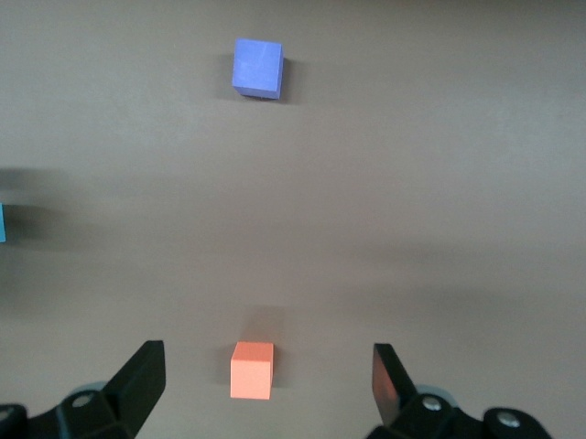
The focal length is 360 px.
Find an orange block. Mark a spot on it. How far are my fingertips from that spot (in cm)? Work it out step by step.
Where the fingertips would meet: at (272, 349), depth ≈ 16.4 cm
Orange block: at (252, 370), depth ≈ 53.6 cm
Forward = object depth - fingertip depth = 53.6 - 16.4 = 37.2 cm
Right of the fingertips ≈ -5.5 cm
Down from the fingertips ≈ 16.8 cm
Distance = √(forward² + right² + down²) = √(37.2² + (-5.5)² + 16.8²) = 41.2 cm
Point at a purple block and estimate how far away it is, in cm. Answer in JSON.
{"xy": [257, 69], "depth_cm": 46.5}
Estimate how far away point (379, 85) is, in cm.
52.2
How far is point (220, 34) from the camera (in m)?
0.512
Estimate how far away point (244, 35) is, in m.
0.512
